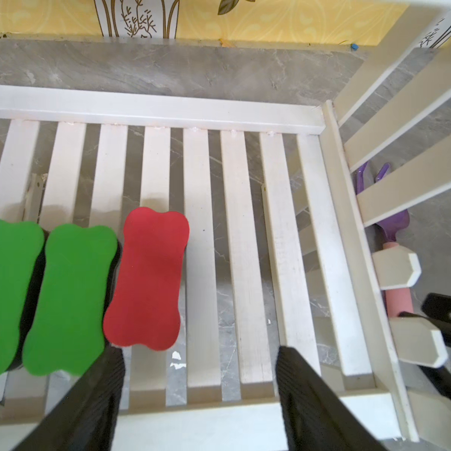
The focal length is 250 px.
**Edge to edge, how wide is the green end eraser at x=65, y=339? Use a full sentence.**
The real width of the green end eraser at x=65, y=339 is roughly 3.3 centimetres.

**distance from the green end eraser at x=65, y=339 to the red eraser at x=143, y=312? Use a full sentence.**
Taking depth into account, the green end eraser at x=65, y=339 and the red eraser at x=143, y=312 are 3.8 centimetres apart.

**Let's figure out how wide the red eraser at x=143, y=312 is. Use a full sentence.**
The width of the red eraser at x=143, y=312 is 3.3 centimetres.

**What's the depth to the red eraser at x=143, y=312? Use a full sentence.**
The scene depth at the red eraser at x=143, y=312 is 12.7 centimetres.

